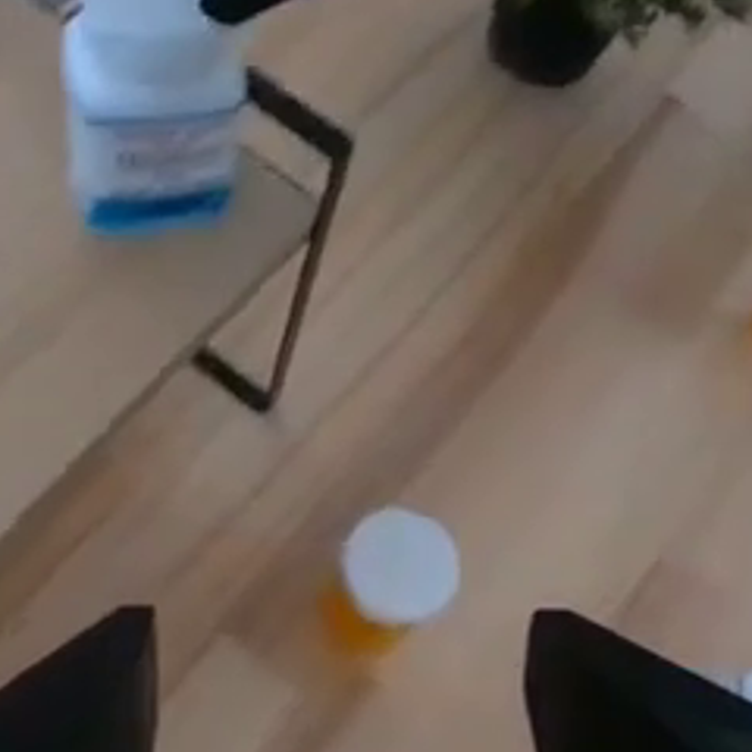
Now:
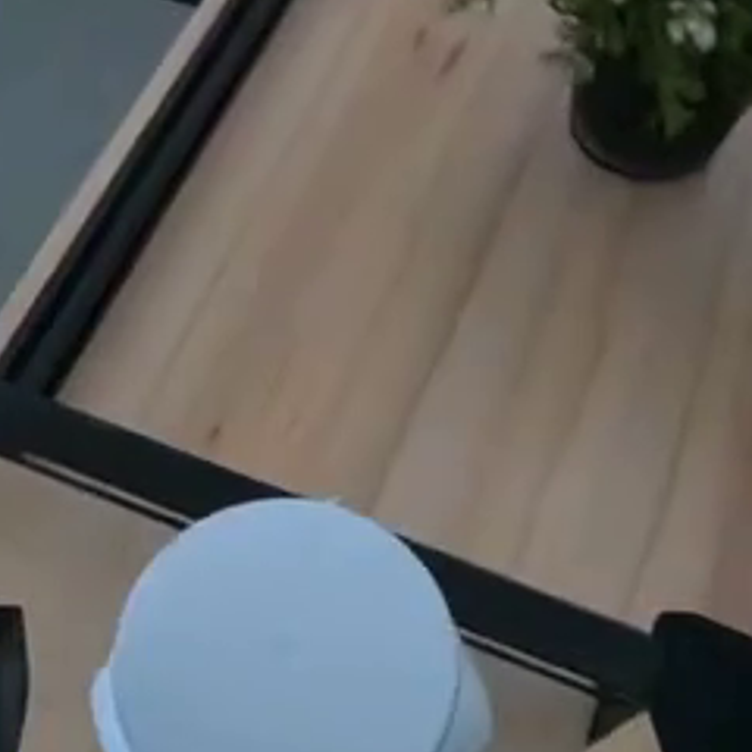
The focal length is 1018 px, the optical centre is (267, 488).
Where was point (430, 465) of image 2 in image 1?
hidden
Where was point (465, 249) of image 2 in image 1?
[380, 85]
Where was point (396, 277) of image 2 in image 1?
[325, 88]
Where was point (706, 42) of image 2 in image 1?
out of view
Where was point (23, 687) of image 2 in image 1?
on the gripper
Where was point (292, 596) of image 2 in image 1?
out of view
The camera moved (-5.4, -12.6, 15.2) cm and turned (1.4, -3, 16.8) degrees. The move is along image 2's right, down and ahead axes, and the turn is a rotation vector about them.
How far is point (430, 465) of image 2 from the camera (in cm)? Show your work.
In image 1: hidden, so can't triangulate
Depth ≈ 37.5 cm
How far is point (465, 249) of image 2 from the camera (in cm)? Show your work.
In image 1: (380, 85)
Lens distortion: small
With the camera's turn undone = (380, 85) rotated by (-1.4, 3, -16.8) degrees = (315, 89)
Disparity in y = 89 − 249 = -160 px
Pixels from centre = 89 − 488 = -399 px
Depth = (focal length × move down − pixels from centre × move ahead) ÷ disparity = (1018 × (-12.6) − (-399) × 15.2) ÷ (-160) = (-12826.8 − (-6064.8)) ÷ (-160) = -6762 ÷ (-160) = 42.3 cm
